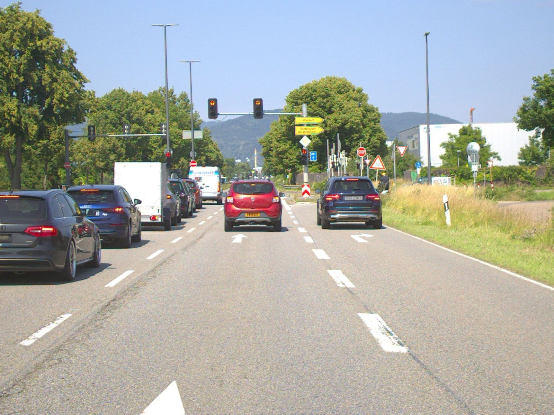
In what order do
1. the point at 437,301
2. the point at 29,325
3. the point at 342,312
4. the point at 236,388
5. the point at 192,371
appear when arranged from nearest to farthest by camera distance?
1. the point at 236,388
2. the point at 192,371
3. the point at 29,325
4. the point at 342,312
5. the point at 437,301

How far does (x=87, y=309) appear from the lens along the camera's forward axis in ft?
46.6

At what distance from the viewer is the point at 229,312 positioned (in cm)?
1374

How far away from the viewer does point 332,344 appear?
11.1 metres

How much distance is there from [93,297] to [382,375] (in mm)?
6976

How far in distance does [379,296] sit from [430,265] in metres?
5.61

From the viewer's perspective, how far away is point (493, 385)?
29.4 ft

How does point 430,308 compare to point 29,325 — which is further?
point 430,308

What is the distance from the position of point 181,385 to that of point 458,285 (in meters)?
8.98

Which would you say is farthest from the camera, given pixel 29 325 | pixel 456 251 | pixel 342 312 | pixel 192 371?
pixel 456 251

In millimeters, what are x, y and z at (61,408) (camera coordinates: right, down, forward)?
(-1479, 1376, 8160)

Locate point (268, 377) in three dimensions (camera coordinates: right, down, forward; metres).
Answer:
(-0.07, 1.31, 9.22)

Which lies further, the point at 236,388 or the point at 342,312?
the point at 342,312

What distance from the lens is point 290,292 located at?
16287 mm

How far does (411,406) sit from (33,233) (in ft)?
32.1

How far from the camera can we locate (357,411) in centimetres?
804

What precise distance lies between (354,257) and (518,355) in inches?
508

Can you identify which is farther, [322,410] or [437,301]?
[437,301]

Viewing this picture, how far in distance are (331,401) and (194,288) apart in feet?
27.8

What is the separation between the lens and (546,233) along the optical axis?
96.4ft

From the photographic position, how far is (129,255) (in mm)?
24023

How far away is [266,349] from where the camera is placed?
425 inches

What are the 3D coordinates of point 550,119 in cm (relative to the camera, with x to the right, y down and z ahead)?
(1026, -329, 4452)
